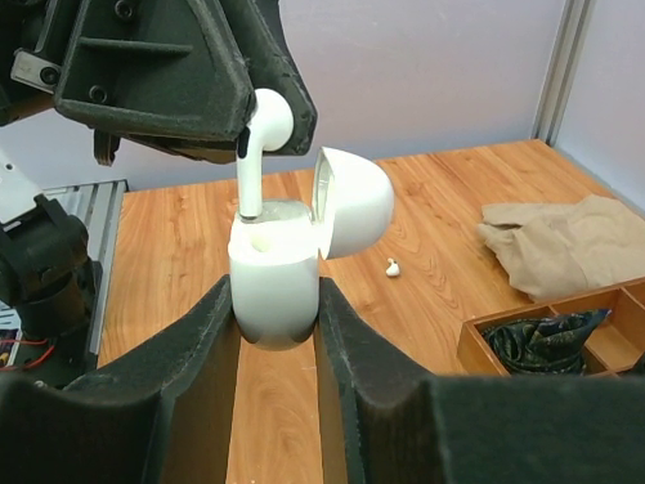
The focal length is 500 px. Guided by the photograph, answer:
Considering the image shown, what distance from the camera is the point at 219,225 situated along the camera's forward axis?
2.253 feet

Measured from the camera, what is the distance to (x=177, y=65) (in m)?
0.140

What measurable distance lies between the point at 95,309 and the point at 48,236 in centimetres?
13.9

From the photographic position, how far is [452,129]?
866 mm

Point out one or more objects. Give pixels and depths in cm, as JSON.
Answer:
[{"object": "loose bud", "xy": [393, 267], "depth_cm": 60.3}, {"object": "white earbud", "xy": [255, 149], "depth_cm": 12.1}, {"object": "white case", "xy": [274, 267], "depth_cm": 10.8}]

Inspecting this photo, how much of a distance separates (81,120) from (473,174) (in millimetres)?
712

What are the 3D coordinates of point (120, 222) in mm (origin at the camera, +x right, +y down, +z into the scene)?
(-286, -28, 694)

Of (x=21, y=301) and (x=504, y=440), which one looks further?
(x=21, y=301)

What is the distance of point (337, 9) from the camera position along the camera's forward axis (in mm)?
702

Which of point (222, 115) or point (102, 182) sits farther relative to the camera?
point (102, 182)

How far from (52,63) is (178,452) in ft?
0.487

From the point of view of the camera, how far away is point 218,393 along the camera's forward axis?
0.102m

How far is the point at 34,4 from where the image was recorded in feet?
0.749

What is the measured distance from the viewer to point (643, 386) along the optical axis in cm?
3.5

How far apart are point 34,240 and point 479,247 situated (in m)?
0.503

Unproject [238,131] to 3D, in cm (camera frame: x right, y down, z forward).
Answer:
(-2.0, -2.7, 11.9)

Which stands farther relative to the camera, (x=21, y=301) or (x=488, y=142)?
(x=488, y=142)

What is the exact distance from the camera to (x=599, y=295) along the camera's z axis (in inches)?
20.08
